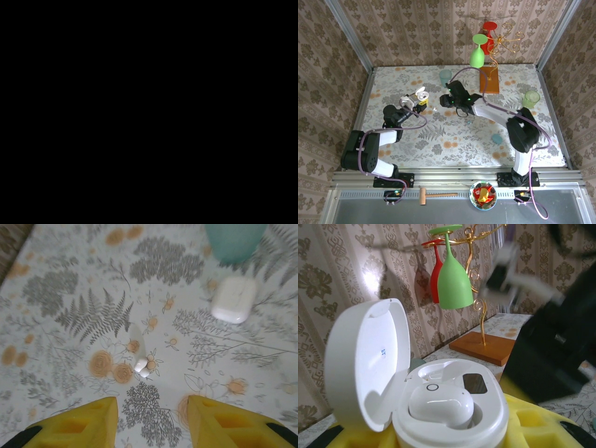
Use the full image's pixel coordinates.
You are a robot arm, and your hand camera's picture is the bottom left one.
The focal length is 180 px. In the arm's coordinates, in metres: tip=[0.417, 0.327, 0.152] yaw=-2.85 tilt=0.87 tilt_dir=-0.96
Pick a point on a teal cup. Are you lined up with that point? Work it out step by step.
Teal cup: pixel (235, 240)
Where the gripper would land if lowered vertically: (193, 405)
Offset right in the picture: about 0.072 m
Offset up in the picture: about 0.164 m
Picture right, in the arm's axes = (cos(yaw), sin(yaw)) = (cos(-2.85), sin(-2.85)) = (-0.958, -0.287)
Picture up, in the arm's axes = (-sin(yaw), cos(yaw)) = (0.287, -0.958)
Move = offset right * picture right + offset up * picture up = 0.072 * (-0.958, -0.287) + 0.164 * (0.287, -0.958) = (-0.022, -0.178) m
Target = tip + move = (0.417, 0.327) + (-0.022, -0.178) = (0.395, 0.149) m
Length of the move = sqrt((-0.022)^2 + (-0.178)^2) = 0.179 m
Lined up (within 0.02 m)? 0.179 >= 0.02, so no
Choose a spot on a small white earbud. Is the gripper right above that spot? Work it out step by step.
Small white earbud: pixel (143, 366)
Where the gripper would land if lowered vertically: (193, 405)
Offset right in the picture: about -0.056 m
Offset up in the picture: about 0.048 m
Picture right, in the arm's axes = (cos(yaw), sin(yaw)) = (cos(-2.85), sin(-2.85)) = (-0.958, -0.287)
Picture up, in the arm's axes = (-sin(yaw), cos(yaw)) = (0.287, -0.958)
Move = offset right * picture right + offset up * picture up = -0.056 * (-0.958, -0.287) + 0.048 * (0.287, -0.958) = (0.067, -0.030) m
Target = tip + move = (0.417, 0.327) + (0.067, -0.030) = (0.484, 0.297) m
Length of the move = sqrt(0.067^2 + (-0.030)^2) = 0.073 m
Lined up (within 0.02 m)? 0.073 >= 0.02, so no
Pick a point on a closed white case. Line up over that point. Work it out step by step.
Closed white case: pixel (234, 299)
Where the gripper would land if lowered vertically: (193, 405)
Offset right in the picture: about 0.064 m
Offset up in the picture: about 0.111 m
Picture right, in the arm's axes = (cos(yaw), sin(yaw)) = (cos(-2.85), sin(-2.85)) = (-0.958, -0.287)
Picture up, in the arm's axes = (-sin(yaw), cos(yaw)) = (0.287, -0.958)
Move = offset right * picture right + offset up * picture up = 0.064 * (-0.958, -0.287) + 0.111 * (0.287, -0.958) = (-0.029, -0.125) m
Target = tip + move = (0.417, 0.327) + (-0.029, -0.125) = (0.388, 0.202) m
Length of the move = sqrt((-0.029)^2 + (-0.125)^2) = 0.128 m
Already lined up (within 0.02 m)? 0.128 >= 0.02, so no
